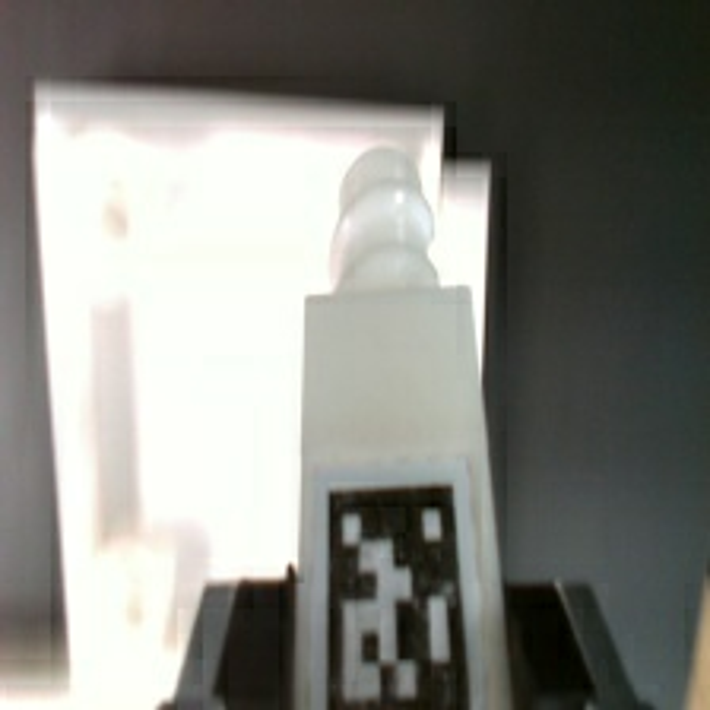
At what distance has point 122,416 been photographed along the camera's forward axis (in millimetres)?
249

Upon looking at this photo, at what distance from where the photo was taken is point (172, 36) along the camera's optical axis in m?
0.22

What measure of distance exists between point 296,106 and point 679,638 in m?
0.29

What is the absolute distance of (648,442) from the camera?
11.03 inches

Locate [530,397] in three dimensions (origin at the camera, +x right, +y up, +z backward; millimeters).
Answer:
(92, -15, -269)

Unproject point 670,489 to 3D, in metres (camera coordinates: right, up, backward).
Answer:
(0.177, -0.045, -0.287)

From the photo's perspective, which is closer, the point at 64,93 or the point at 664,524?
the point at 64,93

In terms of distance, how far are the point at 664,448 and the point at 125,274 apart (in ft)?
0.95

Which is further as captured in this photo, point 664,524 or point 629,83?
point 664,524

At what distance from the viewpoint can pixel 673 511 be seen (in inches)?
11.43

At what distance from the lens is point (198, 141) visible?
230 millimetres

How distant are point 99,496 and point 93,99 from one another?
111 millimetres

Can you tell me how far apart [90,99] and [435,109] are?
157 millimetres

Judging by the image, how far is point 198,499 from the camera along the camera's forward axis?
0.861 ft

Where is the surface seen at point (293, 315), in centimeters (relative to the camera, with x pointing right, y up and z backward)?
(-3.3, 1.0, -24.8)

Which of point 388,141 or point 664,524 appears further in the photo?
point 664,524

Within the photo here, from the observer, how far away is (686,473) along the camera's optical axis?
28.7 centimetres

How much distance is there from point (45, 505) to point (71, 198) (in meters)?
0.09

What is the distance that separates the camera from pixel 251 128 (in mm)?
231

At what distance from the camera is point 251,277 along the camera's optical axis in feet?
0.80

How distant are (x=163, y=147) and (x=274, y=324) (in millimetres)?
68
